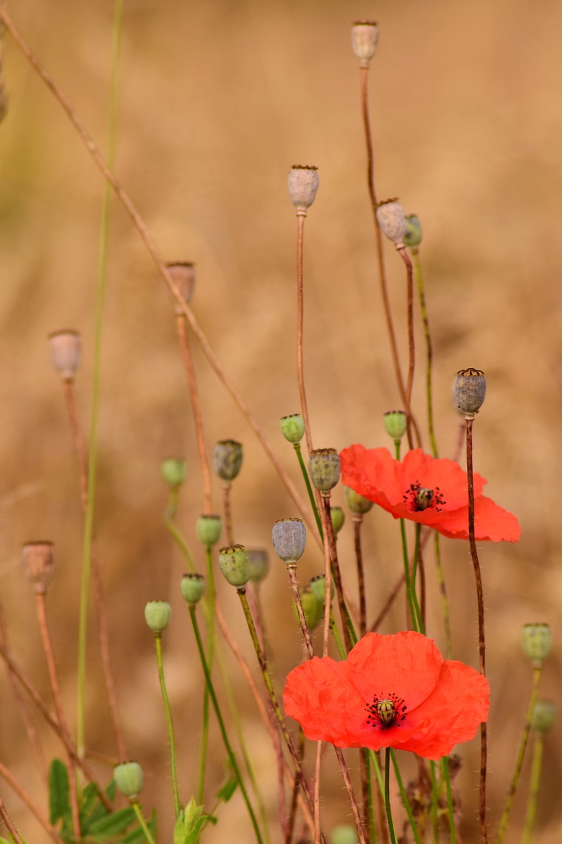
(1) Depth to the surface at (425, 679), please.
Solution: About 42 cm.
(2) depth check: the poppy seed pod @ (39, 564) vs the surface at (372, 664), which is farther
Solution: The poppy seed pod @ (39, 564) is further away.
(3) Please compute the straight-line distance between the thin green stem @ (168, 721) and the poppy seed pod @ (39, 564).
Solution: Approximately 9 cm.
(4) From where this photo was taken, how far away is the red poppy flower @ (389, 696)?
Solution: The red poppy flower @ (389, 696) sits about 43 cm away.
(5) is the camera less than 30 cm away from the thin green stem @ (168, 721)
Solution: no
